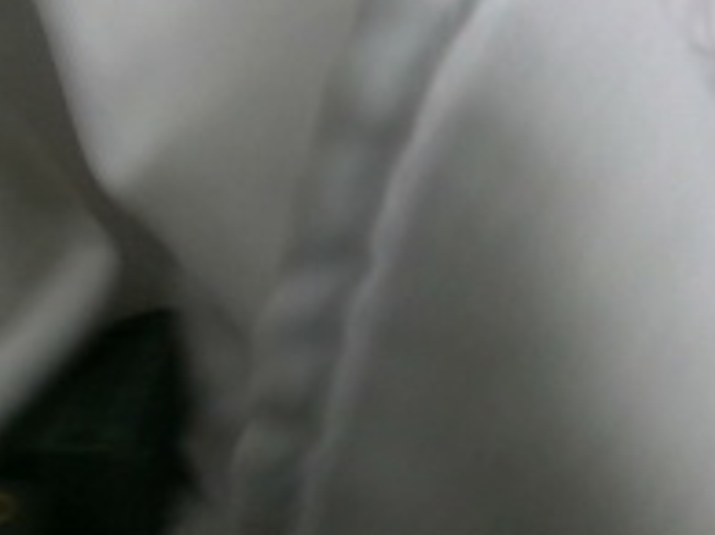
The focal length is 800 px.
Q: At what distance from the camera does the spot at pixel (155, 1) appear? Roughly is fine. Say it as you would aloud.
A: nine centimetres
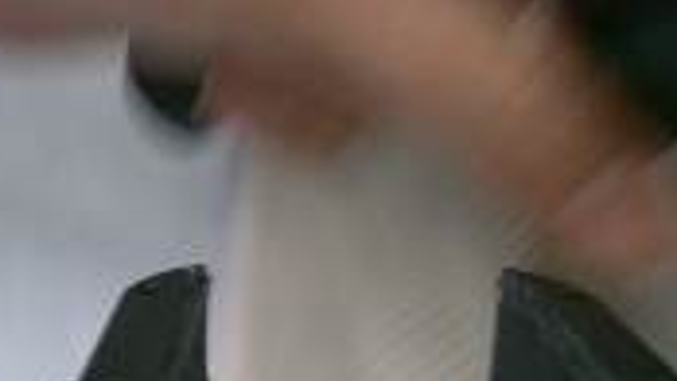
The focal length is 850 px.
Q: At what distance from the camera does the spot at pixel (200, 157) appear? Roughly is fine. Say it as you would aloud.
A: eighteen centimetres
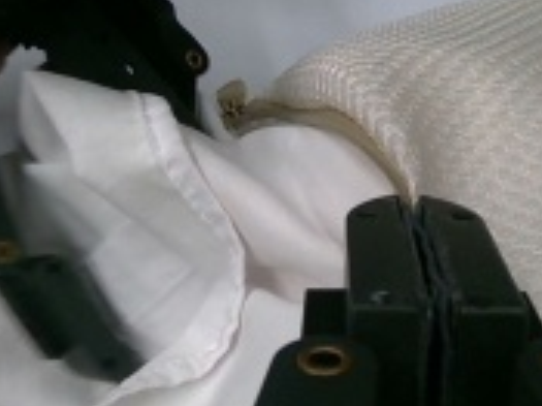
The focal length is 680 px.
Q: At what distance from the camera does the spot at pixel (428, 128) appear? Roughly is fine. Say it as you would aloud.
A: eighteen centimetres
